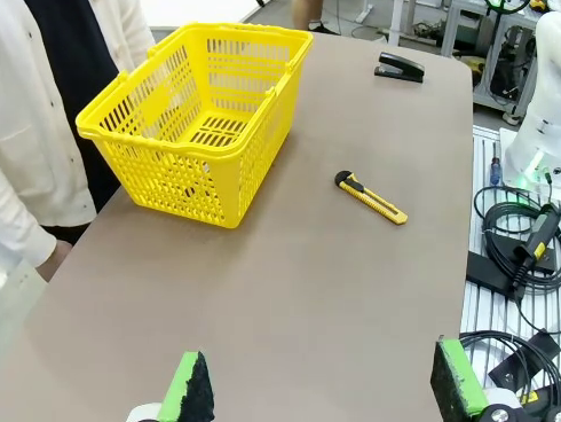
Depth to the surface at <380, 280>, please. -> It's about 57 centimetres away.
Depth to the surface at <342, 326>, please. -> It's about 52 centimetres away.
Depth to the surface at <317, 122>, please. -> It's about 81 centimetres away.
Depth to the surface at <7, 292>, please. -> It's about 156 centimetres away.
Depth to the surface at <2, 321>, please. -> It's about 146 centimetres away.
